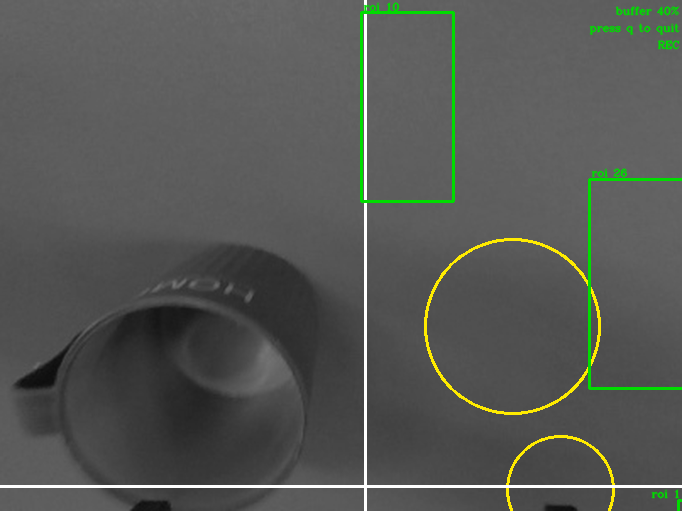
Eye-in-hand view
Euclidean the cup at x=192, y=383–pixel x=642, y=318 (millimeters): 219
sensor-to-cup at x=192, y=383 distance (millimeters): 313
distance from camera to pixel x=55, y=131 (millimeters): 301
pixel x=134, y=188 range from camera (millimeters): 305
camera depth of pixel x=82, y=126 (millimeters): 300
